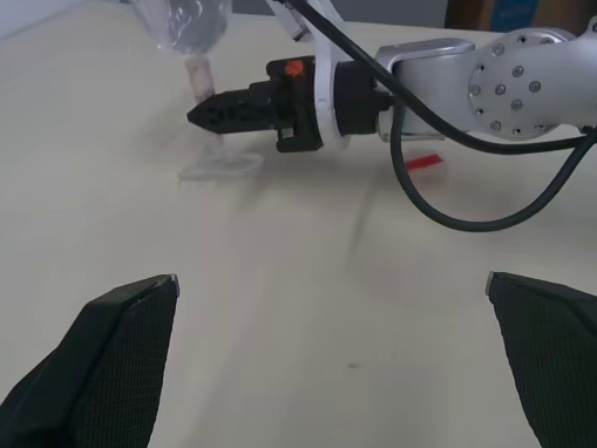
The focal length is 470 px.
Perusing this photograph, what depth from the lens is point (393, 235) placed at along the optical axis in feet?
1.024

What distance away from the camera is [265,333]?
25.7cm

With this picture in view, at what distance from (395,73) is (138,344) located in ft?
0.818

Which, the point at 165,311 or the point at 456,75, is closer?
the point at 165,311

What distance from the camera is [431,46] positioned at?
0.279m

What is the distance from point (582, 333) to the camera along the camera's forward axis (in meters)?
0.070

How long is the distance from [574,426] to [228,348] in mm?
199

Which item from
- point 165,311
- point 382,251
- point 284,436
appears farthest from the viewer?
point 382,251

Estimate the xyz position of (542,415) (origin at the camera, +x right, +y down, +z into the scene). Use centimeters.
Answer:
(4.4, 3.4, 8.1)

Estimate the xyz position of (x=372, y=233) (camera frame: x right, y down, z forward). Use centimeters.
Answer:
(5.0, 0.7, 31.5)

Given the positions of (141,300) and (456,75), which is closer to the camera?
(141,300)

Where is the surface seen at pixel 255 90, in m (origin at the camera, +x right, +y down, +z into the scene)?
(-0.030, -0.091, 0.324)

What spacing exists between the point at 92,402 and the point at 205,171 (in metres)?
0.330

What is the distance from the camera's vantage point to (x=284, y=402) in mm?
224

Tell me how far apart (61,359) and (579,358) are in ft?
0.252

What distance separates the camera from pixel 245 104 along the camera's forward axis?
0.325 m

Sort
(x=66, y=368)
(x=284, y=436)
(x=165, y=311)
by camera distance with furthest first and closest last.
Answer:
(x=284, y=436) > (x=165, y=311) > (x=66, y=368)

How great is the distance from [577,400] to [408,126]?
0.234 metres

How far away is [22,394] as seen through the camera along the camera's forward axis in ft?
0.194

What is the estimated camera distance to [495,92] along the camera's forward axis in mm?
266

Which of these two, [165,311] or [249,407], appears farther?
[249,407]

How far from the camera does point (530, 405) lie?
86 millimetres

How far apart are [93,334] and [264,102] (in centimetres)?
26.8
